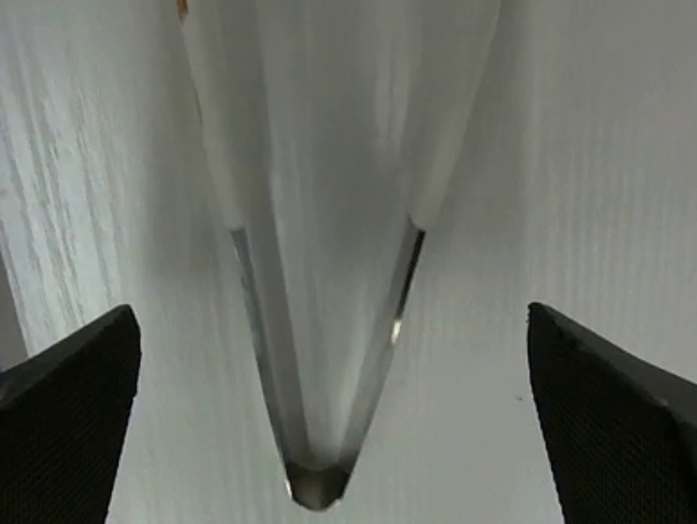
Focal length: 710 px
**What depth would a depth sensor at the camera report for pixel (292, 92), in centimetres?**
15.0 cm

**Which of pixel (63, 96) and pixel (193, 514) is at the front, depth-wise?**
pixel (63, 96)

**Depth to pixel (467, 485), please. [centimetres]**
19.8 cm

